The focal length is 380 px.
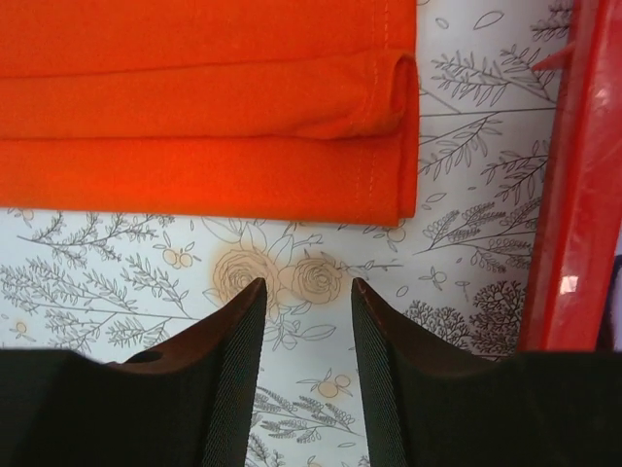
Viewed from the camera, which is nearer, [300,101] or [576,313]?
[576,313]

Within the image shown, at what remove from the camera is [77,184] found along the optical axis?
214mm

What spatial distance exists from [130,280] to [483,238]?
0.659 feet

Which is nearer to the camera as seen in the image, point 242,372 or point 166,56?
point 242,372

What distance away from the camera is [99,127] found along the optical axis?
205 millimetres

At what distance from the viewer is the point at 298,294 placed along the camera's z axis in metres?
0.208

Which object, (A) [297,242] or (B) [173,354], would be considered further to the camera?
(A) [297,242]

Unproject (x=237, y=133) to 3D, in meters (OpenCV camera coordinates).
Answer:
(-0.035, -0.049, 0.180)

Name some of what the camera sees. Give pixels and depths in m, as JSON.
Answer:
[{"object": "folded hem", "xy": [293, 131], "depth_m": 0.171}]

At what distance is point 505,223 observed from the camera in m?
0.174

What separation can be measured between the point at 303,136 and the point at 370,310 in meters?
0.097

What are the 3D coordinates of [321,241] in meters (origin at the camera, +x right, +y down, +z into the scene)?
(0.005, 0.002, 0.198)

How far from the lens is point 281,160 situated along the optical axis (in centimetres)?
18.1

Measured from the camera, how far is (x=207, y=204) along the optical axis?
0.196 metres

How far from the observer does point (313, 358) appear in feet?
0.711

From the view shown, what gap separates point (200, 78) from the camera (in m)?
0.181

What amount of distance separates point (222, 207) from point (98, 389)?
0.160 meters

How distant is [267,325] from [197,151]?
0.336 ft
